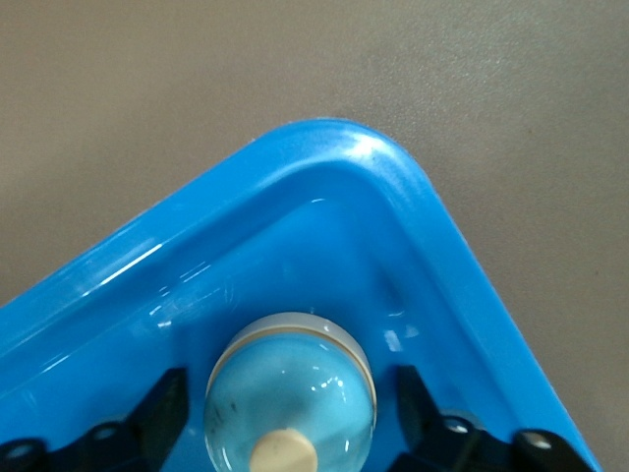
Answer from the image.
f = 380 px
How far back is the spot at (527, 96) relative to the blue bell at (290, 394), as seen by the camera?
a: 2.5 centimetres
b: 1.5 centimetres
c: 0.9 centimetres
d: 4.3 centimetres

a: 2.5 centimetres

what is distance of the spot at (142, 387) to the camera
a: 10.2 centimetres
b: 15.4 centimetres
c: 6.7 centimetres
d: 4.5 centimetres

b: 15.4 centimetres

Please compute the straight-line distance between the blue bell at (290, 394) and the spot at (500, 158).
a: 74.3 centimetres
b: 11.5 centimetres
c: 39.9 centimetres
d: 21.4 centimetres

b: 11.5 centimetres

